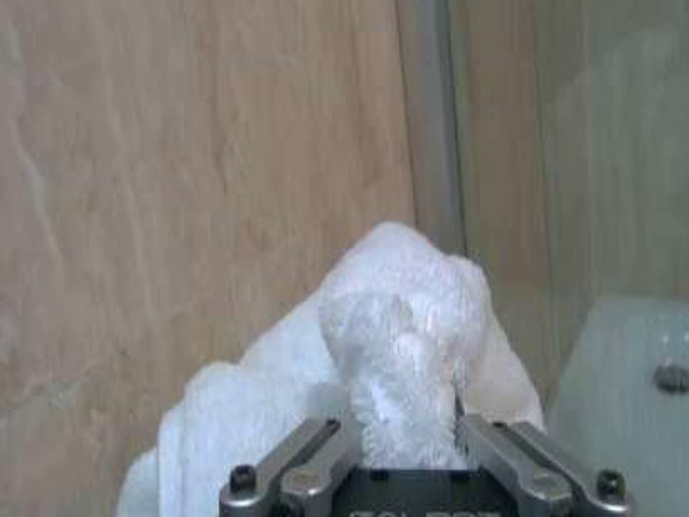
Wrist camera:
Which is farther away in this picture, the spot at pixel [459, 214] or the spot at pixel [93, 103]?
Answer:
the spot at pixel [459, 214]
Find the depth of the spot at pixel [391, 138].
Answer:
50.4 cm
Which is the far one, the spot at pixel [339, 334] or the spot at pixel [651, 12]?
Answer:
the spot at pixel [651, 12]
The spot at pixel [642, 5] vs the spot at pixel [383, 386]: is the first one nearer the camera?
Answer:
no
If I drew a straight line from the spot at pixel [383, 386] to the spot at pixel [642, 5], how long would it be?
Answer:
38.8 cm
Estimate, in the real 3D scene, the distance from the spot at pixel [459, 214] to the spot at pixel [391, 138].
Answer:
9.6 cm
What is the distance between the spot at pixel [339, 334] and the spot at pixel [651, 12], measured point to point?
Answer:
38.3 cm
